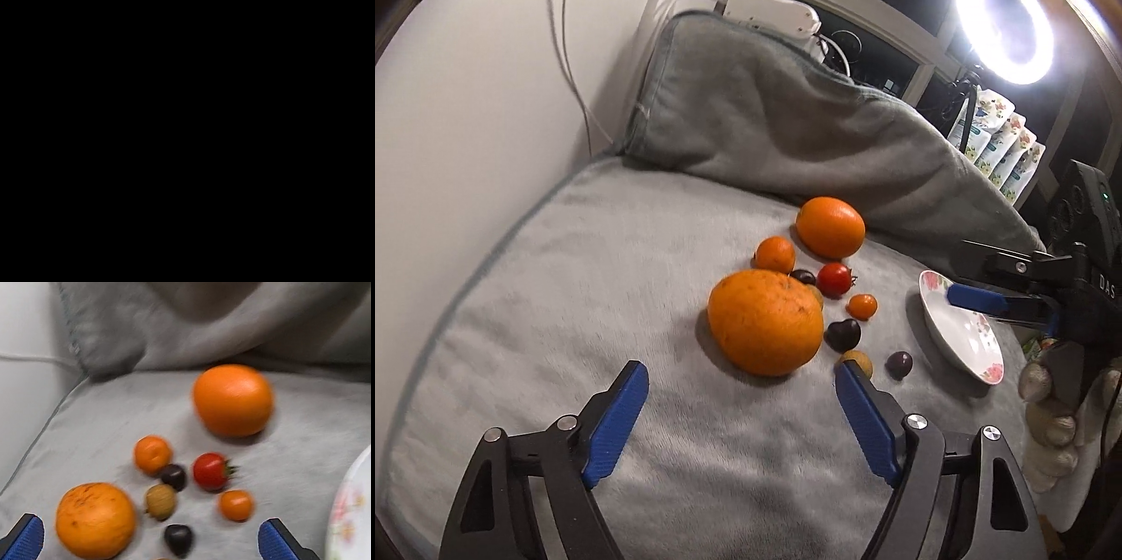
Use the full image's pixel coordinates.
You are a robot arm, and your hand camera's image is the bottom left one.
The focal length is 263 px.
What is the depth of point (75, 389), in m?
0.410
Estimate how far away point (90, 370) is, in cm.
37.0
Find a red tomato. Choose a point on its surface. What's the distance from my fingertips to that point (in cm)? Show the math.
Where the fingertips would meet: pixel (150, 517), depth ≈ 12.9 cm
Red tomato: pixel (210, 471), depth ≈ 20.7 cm
Ahead = object depth - fingertip depth = 20.7 - 12.9 = 7.8 cm
Right of the fingertips ≈ 4.9 cm
Down from the fingertips ≈ -1.5 cm
Straight-line distance = √(ahead² + right² + down²) = √(7.8² + 4.9² + (-1.5)²) = 9.3 cm
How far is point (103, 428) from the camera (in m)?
0.332
